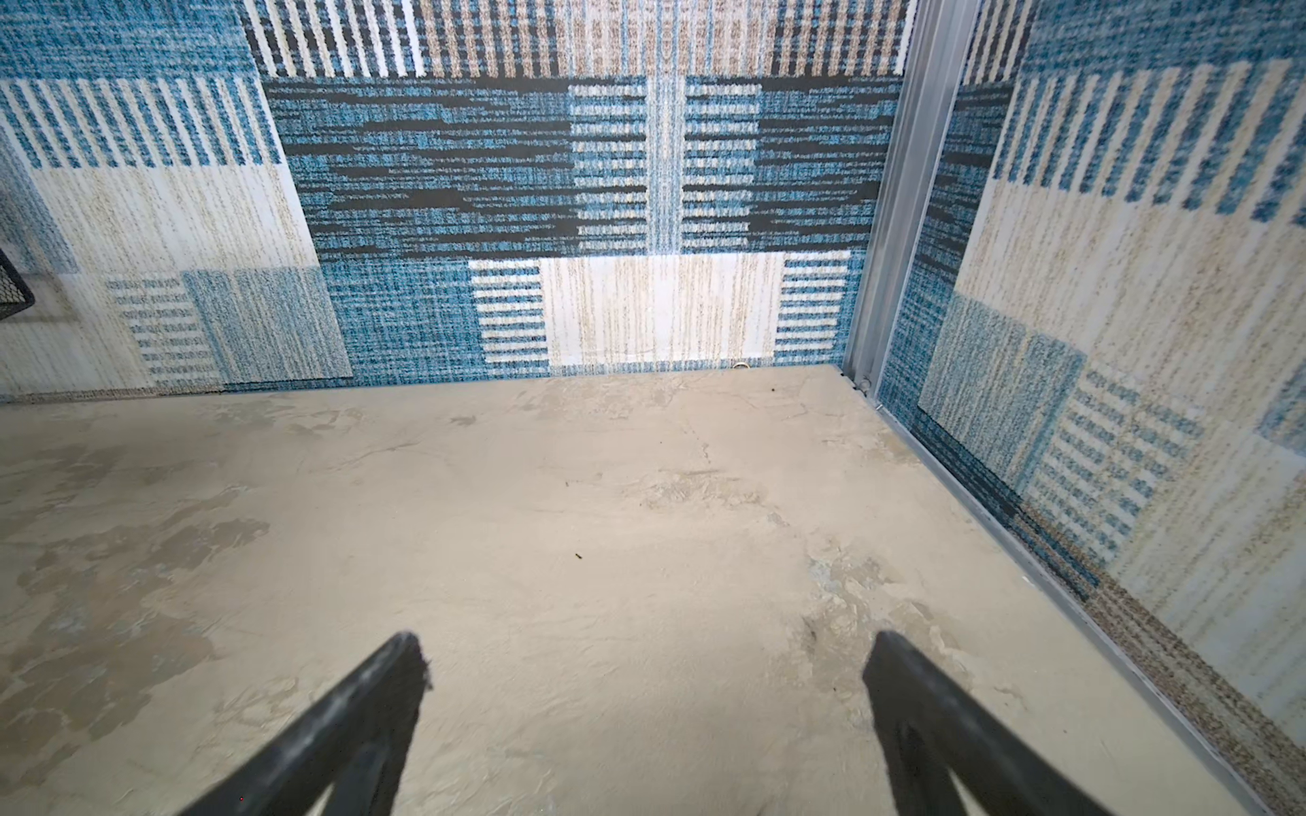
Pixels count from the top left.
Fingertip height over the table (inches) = 5.0
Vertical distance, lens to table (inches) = 8.6
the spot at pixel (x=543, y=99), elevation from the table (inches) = 9.1
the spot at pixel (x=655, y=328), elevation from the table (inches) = 1.1
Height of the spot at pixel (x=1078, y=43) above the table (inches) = 10.1
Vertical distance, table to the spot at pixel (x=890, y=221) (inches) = 5.2
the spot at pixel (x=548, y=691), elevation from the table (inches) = 0.0
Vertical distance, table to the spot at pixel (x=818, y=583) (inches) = 0.0
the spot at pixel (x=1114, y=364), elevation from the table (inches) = 3.8
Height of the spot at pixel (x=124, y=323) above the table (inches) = 2.1
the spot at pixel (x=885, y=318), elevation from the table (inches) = 1.7
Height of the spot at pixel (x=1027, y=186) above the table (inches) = 7.0
